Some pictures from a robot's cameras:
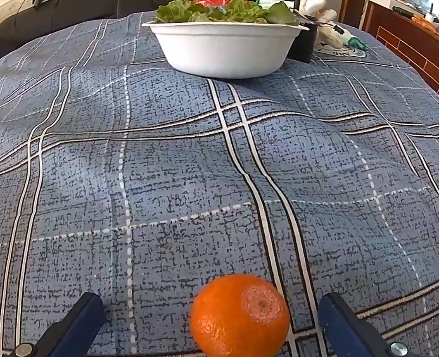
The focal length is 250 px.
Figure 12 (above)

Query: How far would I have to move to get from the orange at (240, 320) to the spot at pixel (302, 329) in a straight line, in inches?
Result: 1.8 inches
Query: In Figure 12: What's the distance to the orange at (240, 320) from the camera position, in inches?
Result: 2.8 inches
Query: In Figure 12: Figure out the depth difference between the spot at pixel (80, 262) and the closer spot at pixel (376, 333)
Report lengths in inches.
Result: 2.1 inches
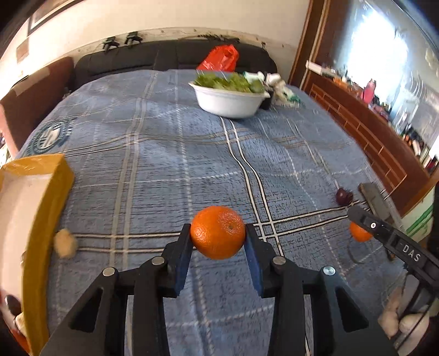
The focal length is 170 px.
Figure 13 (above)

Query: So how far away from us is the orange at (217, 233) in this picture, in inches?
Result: 3.9 inches
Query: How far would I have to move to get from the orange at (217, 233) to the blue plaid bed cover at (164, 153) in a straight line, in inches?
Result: 5.9 inches
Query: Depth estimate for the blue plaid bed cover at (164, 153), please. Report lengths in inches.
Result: 8.3 inches
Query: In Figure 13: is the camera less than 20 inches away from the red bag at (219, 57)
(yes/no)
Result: No
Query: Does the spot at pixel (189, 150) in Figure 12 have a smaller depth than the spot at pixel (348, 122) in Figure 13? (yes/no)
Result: Yes
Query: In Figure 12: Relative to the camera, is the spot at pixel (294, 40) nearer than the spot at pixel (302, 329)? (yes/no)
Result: No
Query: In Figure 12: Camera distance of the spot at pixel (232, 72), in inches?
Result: 7.8 inches
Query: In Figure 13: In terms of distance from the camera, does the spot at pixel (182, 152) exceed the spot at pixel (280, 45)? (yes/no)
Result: No
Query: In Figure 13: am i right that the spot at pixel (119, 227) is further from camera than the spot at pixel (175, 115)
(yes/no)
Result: No
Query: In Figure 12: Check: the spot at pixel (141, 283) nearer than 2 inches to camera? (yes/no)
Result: No
